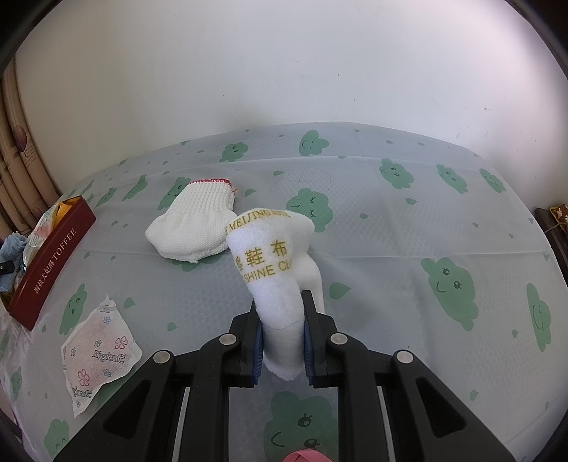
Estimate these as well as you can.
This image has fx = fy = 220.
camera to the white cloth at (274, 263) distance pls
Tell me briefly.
91 millimetres, roughly.
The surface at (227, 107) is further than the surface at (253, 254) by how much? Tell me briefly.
252 millimetres, approximately.
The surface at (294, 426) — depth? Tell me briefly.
That's 88 millimetres.
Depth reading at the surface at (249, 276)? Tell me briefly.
Estimated at 94 millimetres.
